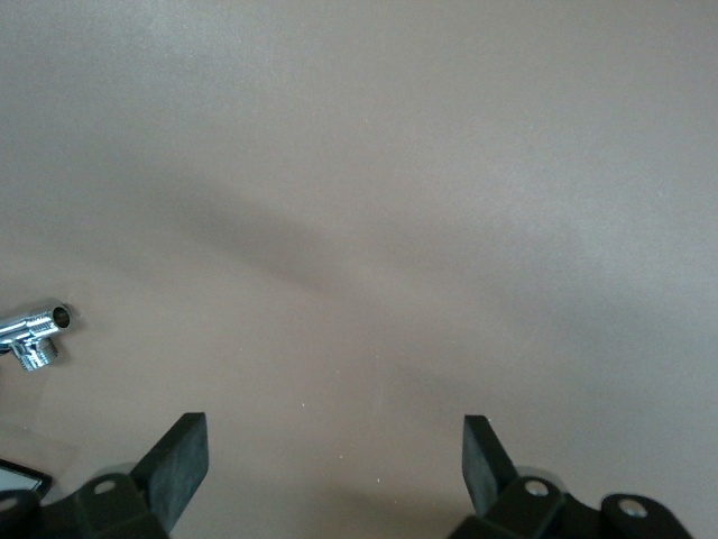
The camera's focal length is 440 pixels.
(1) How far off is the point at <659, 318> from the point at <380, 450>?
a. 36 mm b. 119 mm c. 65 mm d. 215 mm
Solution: d
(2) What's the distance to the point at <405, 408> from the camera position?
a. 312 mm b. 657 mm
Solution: a
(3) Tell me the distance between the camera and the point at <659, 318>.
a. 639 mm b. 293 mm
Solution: b
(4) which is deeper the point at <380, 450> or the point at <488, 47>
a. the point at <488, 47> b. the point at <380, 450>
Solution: b
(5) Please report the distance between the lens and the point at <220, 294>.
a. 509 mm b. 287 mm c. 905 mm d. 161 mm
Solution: b
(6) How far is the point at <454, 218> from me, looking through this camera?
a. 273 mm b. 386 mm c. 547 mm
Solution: a
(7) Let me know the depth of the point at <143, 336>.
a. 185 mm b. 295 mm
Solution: b
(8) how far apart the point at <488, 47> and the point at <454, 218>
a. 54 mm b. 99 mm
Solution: b
